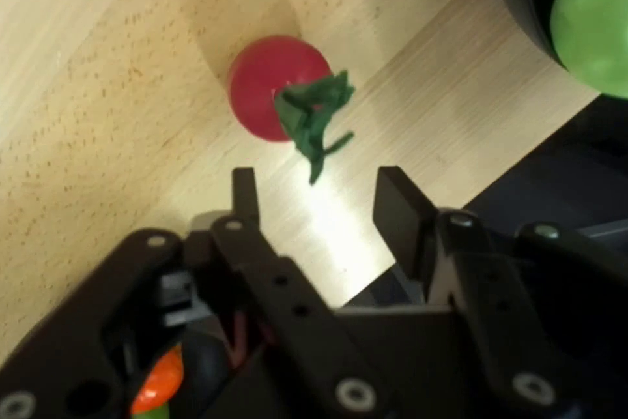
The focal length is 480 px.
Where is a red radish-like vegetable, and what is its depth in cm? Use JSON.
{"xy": [288, 94], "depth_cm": 18.1}
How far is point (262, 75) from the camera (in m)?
0.207
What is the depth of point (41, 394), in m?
0.073
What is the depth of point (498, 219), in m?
1.184
